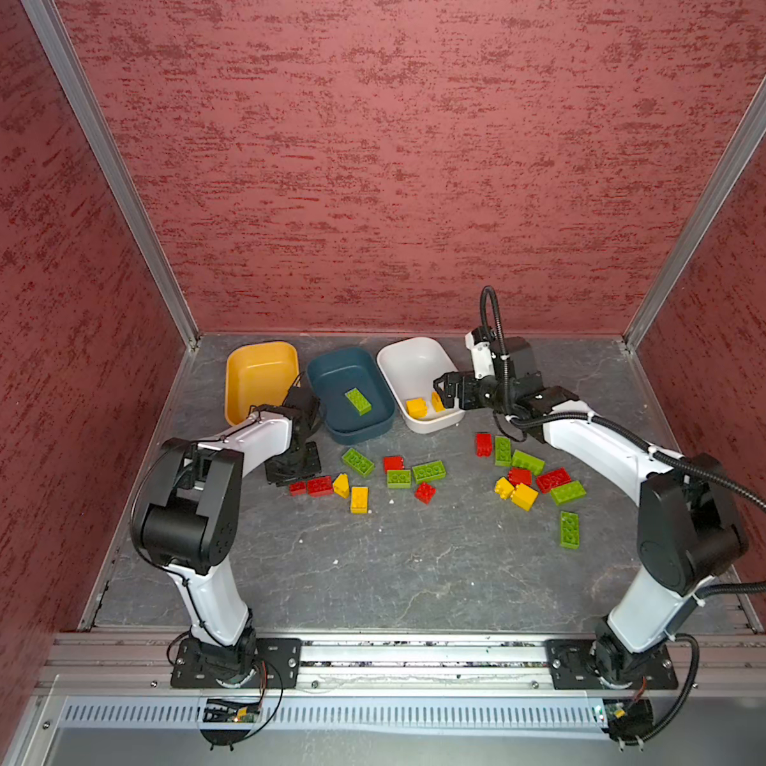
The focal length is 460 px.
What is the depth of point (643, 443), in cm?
54.8
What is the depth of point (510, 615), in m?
0.810
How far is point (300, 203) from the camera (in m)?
0.972
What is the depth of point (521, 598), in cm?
82.7
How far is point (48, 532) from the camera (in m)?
0.755
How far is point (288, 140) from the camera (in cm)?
87.1
